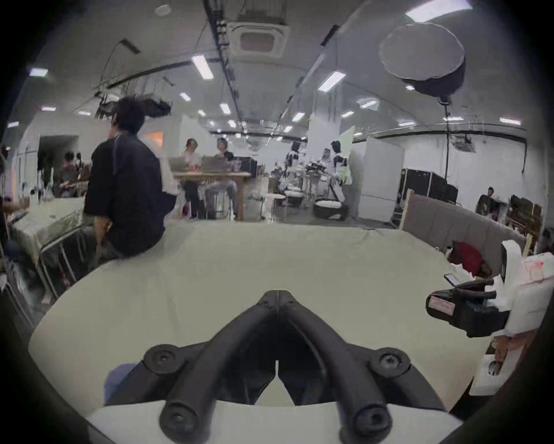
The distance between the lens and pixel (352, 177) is three hundred thirty-seven centimetres.
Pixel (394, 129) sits five hundred seventy-one centimetres from the camera.
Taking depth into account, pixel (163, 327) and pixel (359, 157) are three hundred eighty-two centimetres apart.
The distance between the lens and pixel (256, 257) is sixty-four centimetres.
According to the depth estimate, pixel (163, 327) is twenty-seven centimetres from the camera.
